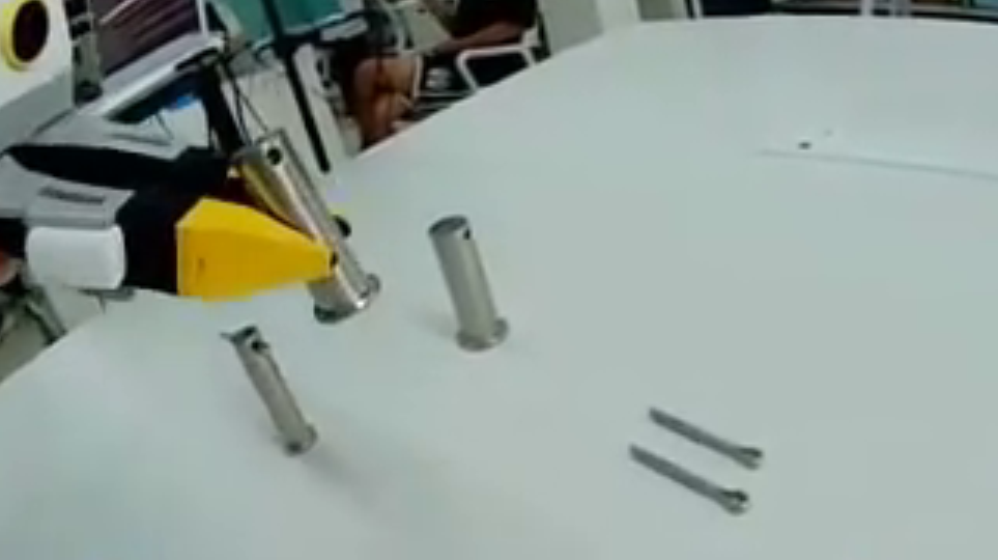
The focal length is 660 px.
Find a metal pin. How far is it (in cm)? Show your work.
Position in the image: (480, 328)
Edges: (452, 216), (486, 345)
Size in pixels = √((486 − 452)² + (345 − 216)²) = 133 px
Real size ≈ 6.7 cm
Depth = focal length × real size ÷ size in pixels = 660 × 6.7 ÷ 133 = 33.2 cm
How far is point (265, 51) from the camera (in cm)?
190.5
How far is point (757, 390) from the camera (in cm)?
24.0
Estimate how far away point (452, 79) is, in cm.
224.9
